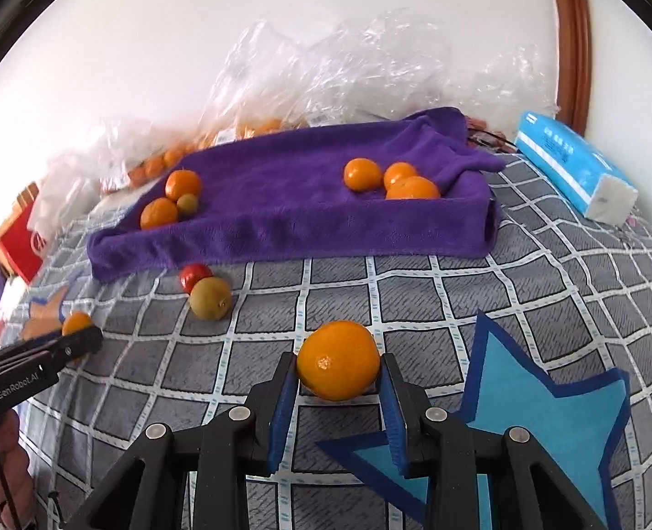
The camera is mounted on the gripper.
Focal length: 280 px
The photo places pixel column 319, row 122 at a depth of 0.36 meters.
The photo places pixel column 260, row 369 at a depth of 0.14 meters.
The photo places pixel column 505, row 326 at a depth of 0.13 meters.
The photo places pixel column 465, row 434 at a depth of 0.06 meters.
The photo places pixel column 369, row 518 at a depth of 0.07 meters.
